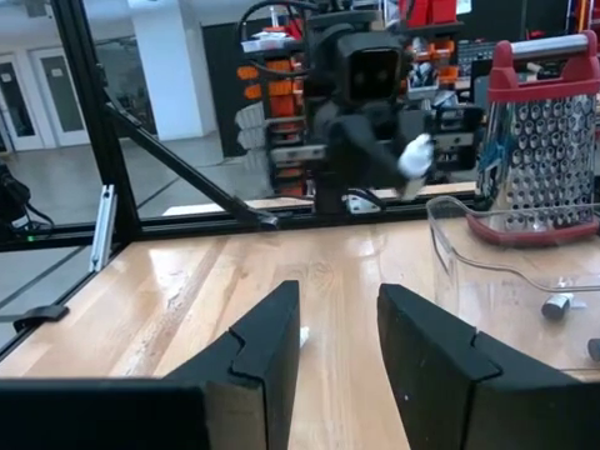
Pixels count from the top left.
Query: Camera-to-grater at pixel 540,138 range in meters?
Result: 0.504
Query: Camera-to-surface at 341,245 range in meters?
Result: 0.615
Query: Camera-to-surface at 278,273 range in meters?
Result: 0.556
